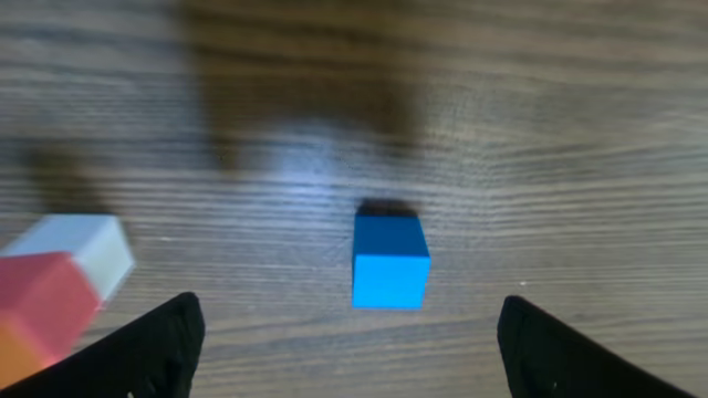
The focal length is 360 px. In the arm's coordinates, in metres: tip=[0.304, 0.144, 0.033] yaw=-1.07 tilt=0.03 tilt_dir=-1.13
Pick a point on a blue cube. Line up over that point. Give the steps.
Blue cube: at (389, 260)
Spot straight below the gripper: (352, 246)
Gap right in the picture ≈ 0.012 m
Gap up in the picture ≈ -0.002 m
Picture right, in the arm's axes = (cos(yaw), sin(yaw)) = (cos(-1.07), sin(-1.07)) = (0.480, -0.877)
Picture up, in the arm's axes = (-sin(yaw), cos(yaw)) = (0.877, 0.480)
Move = gap right · picture right + gap up · picture up = 0.012 · (0.480, -0.877) + (-0.002) · (0.877, 0.480) = (0.004, -0.011) m
Goal = tip + move = (0.304, 0.144) + (0.004, -0.011) = (0.308, 0.133) m
Distance to move = √(0.004² + (-0.011)²) = 0.012 m
Lined up already (within 0.02 m)? 0.012 < 0.02, so yes
